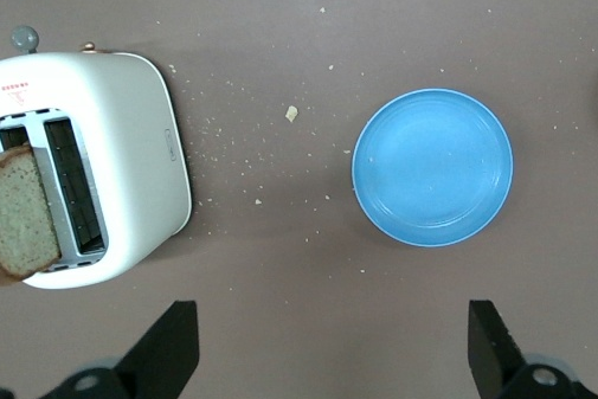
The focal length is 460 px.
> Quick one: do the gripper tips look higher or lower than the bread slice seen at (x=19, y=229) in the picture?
lower
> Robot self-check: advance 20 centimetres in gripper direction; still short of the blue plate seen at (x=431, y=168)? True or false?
true
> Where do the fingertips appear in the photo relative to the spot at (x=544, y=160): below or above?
below
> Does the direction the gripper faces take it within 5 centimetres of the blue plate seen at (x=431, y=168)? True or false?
false
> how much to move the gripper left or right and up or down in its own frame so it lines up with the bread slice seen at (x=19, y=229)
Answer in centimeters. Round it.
left 28 centimetres, down 4 centimetres
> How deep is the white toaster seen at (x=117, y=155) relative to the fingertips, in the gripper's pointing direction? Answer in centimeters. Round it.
26 centimetres
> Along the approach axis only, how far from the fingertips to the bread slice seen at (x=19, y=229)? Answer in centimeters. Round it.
22 centimetres
